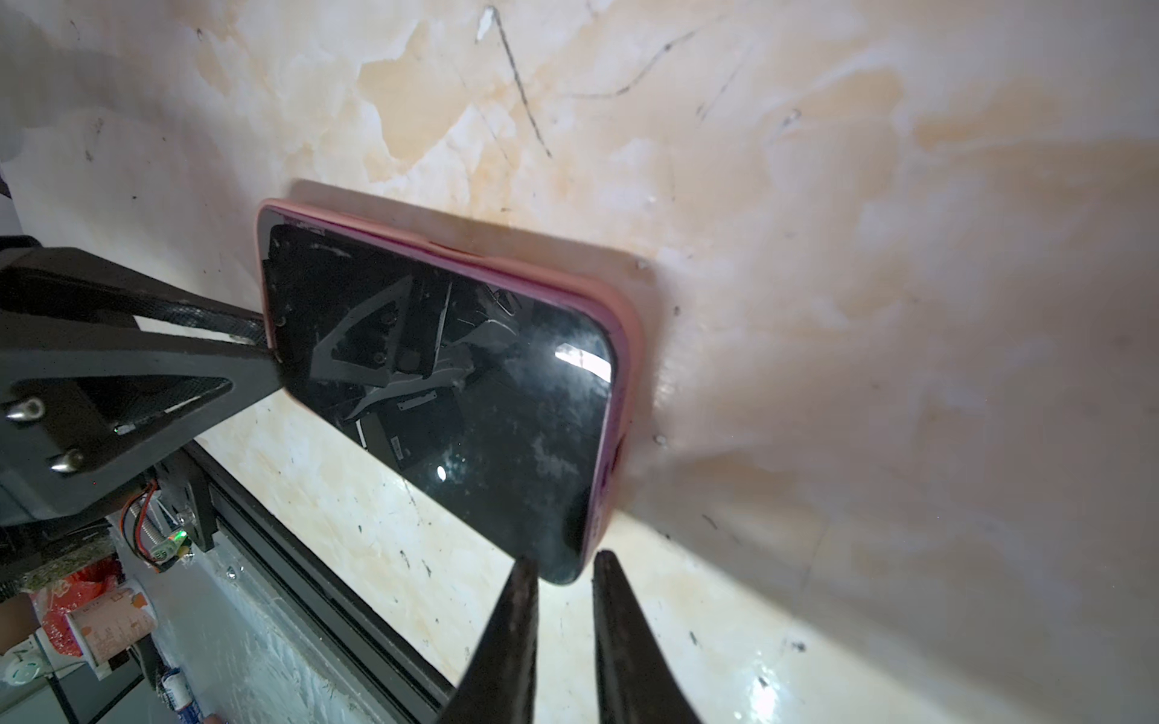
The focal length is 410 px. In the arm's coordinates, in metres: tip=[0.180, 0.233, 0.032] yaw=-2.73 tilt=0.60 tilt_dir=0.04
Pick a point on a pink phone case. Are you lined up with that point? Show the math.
Pink phone case: pixel (472, 267)
Where the gripper would land if lowered straight down: (579, 546)
Offset right in the image ≈ -0.030 m
Offset up in the image ≈ 0.064 m
Image right, in the arm's axes = (cos(yaw), sin(yaw)) = (cos(-2.73), sin(-2.73)) = (-0.916, -0.400)
Image up, in the arm's axes = (-sin(yaw), cos(yaw)) = (0.400, -0.916)
Move = offset right · image right + offset up · image up = -0.030 · (-0.916, -0.400) + 0.064 · (0.400, -0.916) = (0.053, -0.047) m
Goal = tip + move = (0.180, 0.233) + (0.053, -0.047) = (0.233, 0.186) m
Length of the move = √(0.053² + (-0.047)²) = 0.071 m
Lined up (within 0.02 m)? 0.071 ≥ 0.02, so no
